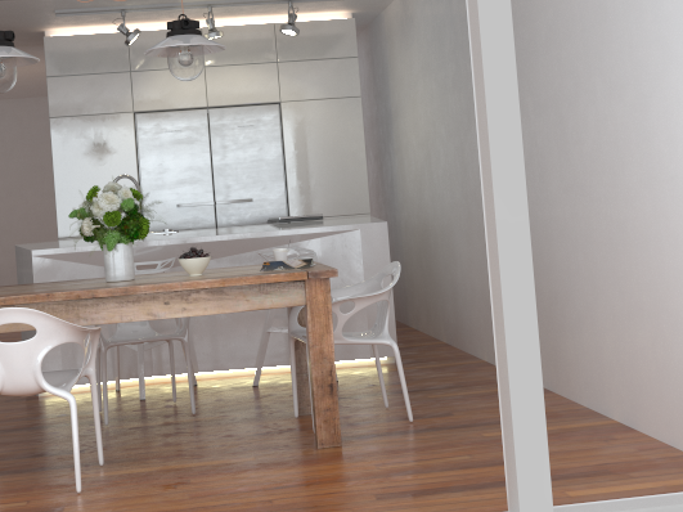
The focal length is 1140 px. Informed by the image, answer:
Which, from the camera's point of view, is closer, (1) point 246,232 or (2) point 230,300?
(2) point 230,300

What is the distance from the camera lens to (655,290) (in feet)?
14.3

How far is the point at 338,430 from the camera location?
15.7 feet

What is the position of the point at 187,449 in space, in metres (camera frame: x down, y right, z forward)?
(0.83, -0.66, 4.94)

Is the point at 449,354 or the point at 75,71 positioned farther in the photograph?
the point at 75,71

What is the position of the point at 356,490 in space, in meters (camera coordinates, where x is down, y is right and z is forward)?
(0.81, 0.05, 4.04)

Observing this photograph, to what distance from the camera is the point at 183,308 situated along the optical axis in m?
4.68

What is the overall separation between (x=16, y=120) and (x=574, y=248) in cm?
920

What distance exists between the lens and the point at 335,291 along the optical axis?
18.2ft

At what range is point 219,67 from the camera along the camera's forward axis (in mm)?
8674

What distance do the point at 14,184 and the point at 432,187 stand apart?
22.1 ft

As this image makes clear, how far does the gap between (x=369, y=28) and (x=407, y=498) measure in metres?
6.35

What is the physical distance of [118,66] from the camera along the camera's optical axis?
8.56m

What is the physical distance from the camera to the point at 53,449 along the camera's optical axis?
5152mm

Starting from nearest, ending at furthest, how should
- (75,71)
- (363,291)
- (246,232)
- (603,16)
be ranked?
(603,16)
(363,291)
(246,232)
(75,71)

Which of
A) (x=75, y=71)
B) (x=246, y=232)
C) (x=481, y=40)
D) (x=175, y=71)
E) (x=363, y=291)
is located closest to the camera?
(x=481, y=40)

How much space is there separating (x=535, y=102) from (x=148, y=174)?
3.94 meters

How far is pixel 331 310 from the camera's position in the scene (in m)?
4.76

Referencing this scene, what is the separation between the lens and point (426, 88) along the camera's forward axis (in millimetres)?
7761

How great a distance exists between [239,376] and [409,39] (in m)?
2.78

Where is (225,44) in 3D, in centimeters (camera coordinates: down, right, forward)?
(-163, -89, 868)

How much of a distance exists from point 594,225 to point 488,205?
6.86ft

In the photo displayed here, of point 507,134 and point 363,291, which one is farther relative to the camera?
point 363,291
